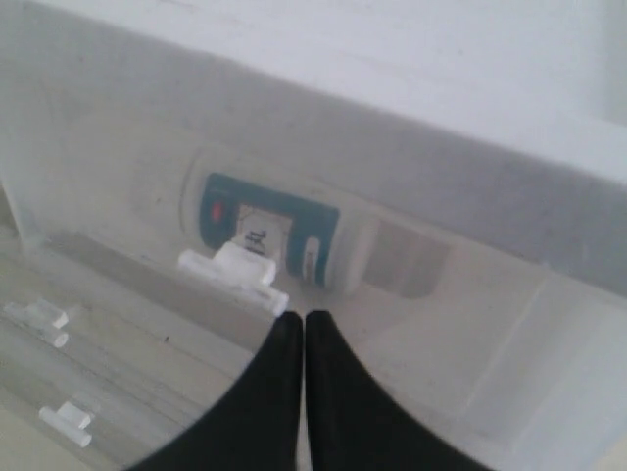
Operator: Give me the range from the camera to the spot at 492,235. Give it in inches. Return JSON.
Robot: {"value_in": 2.8}
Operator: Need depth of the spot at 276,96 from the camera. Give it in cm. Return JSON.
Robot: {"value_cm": 7.8}
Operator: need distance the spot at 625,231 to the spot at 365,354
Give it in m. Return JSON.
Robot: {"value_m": 0.078}
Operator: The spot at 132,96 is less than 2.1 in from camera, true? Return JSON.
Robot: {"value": false}
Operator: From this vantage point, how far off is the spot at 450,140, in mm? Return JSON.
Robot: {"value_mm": 67}
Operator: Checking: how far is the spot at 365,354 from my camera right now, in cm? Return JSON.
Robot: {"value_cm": 12.8}
